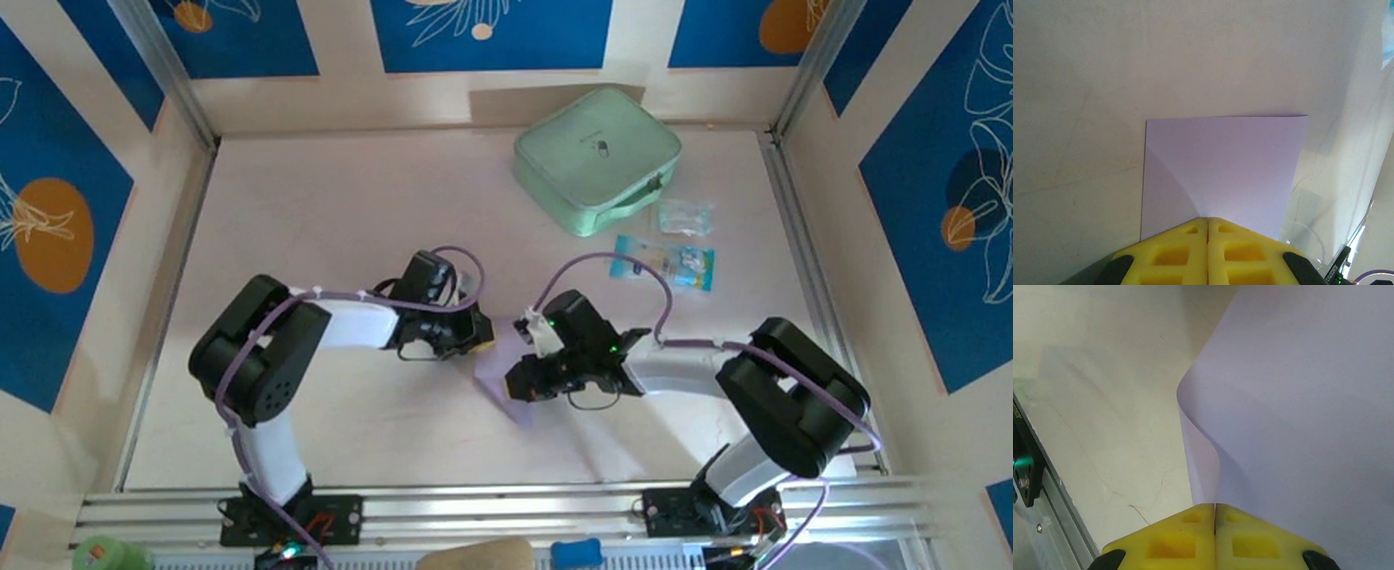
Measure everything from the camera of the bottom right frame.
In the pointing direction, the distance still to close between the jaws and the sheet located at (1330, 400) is 1.6cm.
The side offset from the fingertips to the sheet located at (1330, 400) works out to 3.7cm right.
